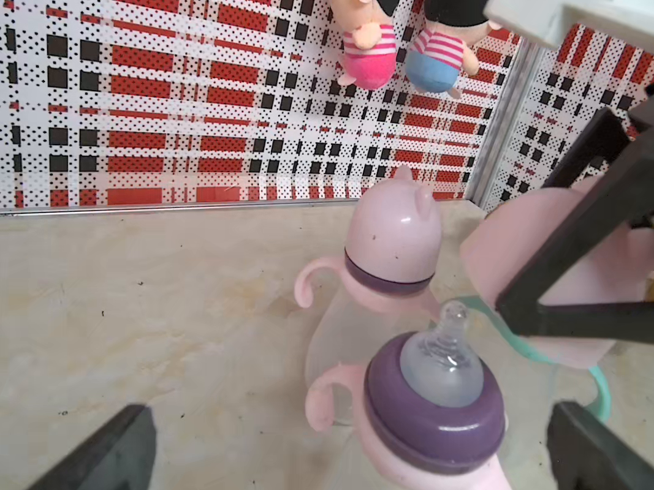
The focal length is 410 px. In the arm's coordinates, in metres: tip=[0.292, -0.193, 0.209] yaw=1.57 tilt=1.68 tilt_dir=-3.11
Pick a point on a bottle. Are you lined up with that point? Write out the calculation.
Bottle: pixel (417, 459)
Spot straight below the gripper: below the picture
Error right in the picture ≈ 0.048 m
Error up in the picture ≈ 0.054 m
Picture right, in the arm's axes = (cos(yaw), sin(yaw)) = (cos(1.57), sin(1.57)) = (0.001, 1.000)
Picture up, in the arm's axes = (-sin(yaw), cos(yaw)) = (-1.000, 0.001)
Move = error right × picture right + error up × picture up = 0.048 × (0.001, 1.000) + 0.054 × (-1.000, 0.001) = (-0.054, 0.048) m
New position = tip + move = (0.292, -0.193) + (-0.054, 0.048) = (0.238, -0.145) m
Length of the move = √((-0.054)² + 0.048²) = 0.072 m
Lined up (within 0.02 m)? 0.072 ≥ 0.02, so no
